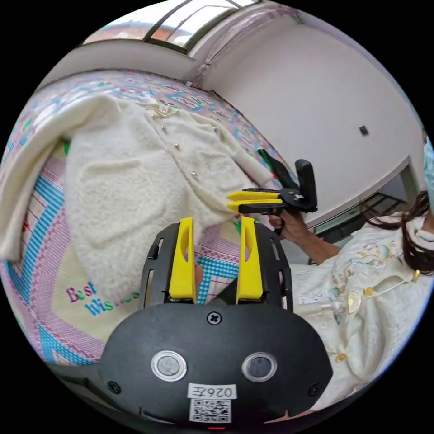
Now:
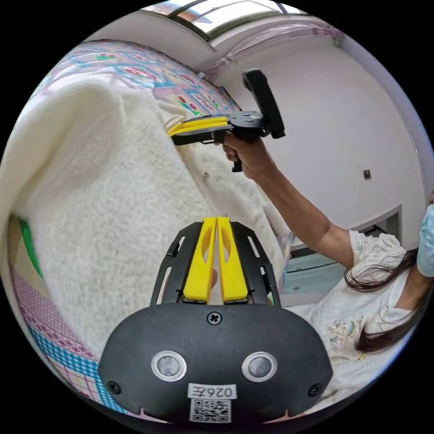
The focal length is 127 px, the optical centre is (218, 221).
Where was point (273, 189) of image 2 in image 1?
moved
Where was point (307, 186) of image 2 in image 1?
[307, 158]
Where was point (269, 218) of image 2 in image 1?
[243, 170]
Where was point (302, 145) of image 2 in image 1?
[292, 121]
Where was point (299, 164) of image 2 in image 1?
[295, 139]
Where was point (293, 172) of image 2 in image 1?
[290, 149]
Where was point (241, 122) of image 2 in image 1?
moved
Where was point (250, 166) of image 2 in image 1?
moved
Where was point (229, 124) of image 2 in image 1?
moved
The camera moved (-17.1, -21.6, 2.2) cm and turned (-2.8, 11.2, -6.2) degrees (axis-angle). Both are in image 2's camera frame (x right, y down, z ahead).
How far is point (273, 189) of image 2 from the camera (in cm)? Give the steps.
In image 1: it moved, so can't triangulate
Estimated depth ≈ 23.4 cm
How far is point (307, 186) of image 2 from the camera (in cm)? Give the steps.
In image 1: (307, 158)
Lens distortion: too large to triangulate
Estimated depth ≈ 107.1 cm
